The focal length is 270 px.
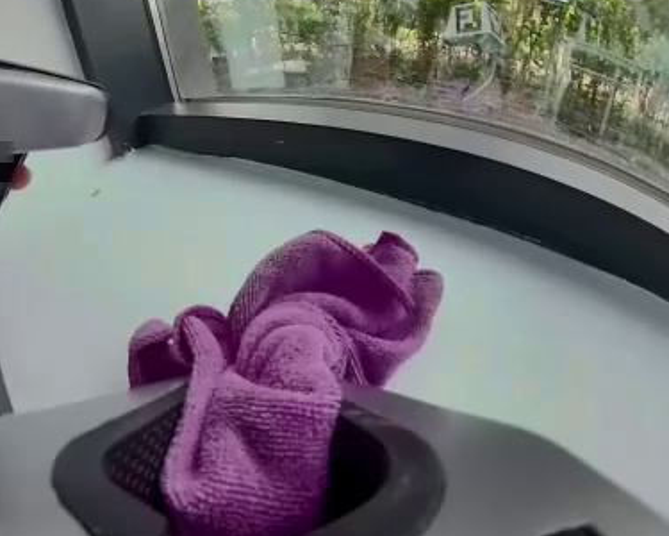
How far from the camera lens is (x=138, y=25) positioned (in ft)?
0.732

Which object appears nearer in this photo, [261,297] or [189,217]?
[261,297]

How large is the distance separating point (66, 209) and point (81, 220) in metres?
0.053

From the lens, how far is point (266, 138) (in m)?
0.238

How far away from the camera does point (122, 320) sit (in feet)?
0.439

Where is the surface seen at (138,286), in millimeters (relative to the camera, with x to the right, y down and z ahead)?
(-132, 16, 153)

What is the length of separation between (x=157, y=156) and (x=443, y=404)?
39.6cm

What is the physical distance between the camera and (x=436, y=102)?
23.7 cm

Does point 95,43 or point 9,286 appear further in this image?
point 95,43

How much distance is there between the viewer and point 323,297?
0.117m

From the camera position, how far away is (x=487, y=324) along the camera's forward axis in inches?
5.89

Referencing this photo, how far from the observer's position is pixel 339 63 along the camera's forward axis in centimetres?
24.9

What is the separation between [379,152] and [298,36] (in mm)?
184

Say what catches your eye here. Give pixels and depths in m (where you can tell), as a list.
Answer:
- frame bar [489,193]: 0.188 m
- cloth [298,347]

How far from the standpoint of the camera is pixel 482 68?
0.672ft

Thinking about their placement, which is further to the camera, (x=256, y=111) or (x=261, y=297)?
(x=256, y=111)

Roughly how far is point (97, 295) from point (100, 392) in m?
0.073

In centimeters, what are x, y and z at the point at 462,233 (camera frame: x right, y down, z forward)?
(9.4, -2.4, 19.8)
